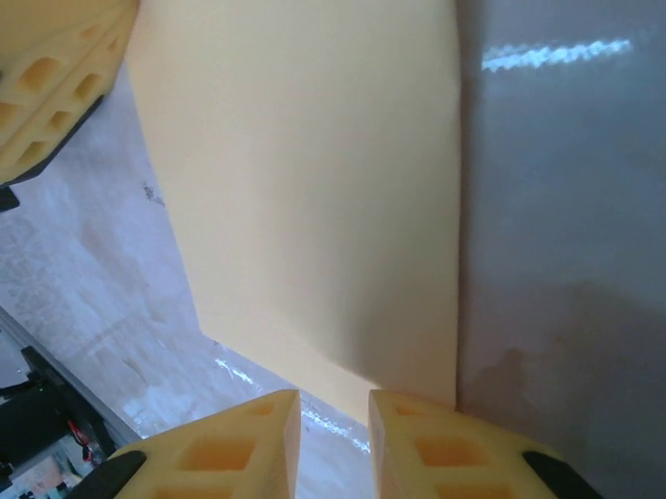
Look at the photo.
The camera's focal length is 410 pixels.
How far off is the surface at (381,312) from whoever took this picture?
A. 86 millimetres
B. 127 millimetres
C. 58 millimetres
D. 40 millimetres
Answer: A
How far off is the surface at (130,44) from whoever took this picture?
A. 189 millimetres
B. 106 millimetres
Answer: B
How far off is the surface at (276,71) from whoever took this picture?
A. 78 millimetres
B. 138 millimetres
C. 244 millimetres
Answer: A
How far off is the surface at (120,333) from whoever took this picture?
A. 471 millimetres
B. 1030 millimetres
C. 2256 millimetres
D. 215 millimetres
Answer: D
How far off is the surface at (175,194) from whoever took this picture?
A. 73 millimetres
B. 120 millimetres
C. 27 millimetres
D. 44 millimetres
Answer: B
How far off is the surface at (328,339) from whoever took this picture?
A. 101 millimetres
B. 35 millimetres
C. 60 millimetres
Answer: A
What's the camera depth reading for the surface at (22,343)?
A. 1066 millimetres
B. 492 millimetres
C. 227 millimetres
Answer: B
